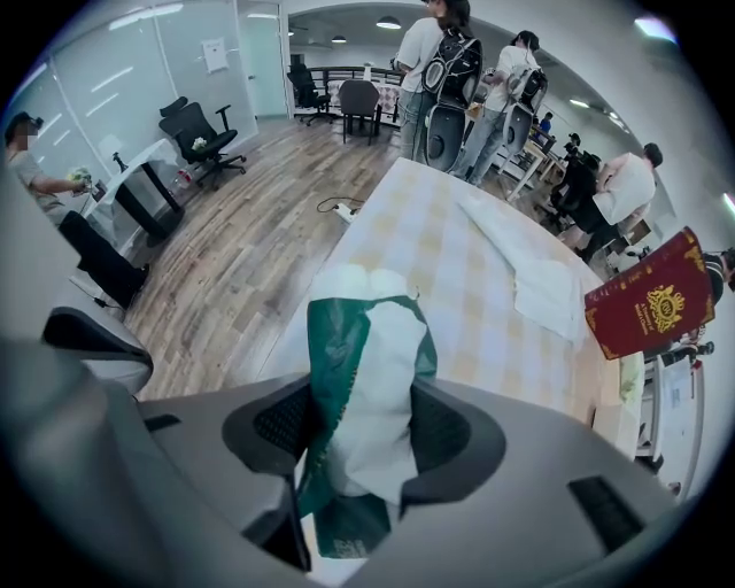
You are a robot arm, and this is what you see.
What's the straight distance from the green plastic tissue pack at 361,378 over to pixel 302,387? Report lengths in inches. Just the number. Answer: 1.4
Please tell me the depth of the green plastic tissue pack at 361,378 as seen from the camera. Report lengths in inches. Just the number. Answer: 3.1
Say the depth of pixel 302,387. Report lengths in inches. Just the number. Answer: 3.4
how far away is pixel 351,392 from the camera in this shot
Report lengths in inches. Just the number. Answer: 3.1
How far would I have to move to get from pixel 286,445 to pixel 331,334 in a straight line? Report lengths in inches. Just the number. Answer: 2.5
Of pixel 325,231 and pixel 286,445, is the latter farther from the camera? Answer: Nope
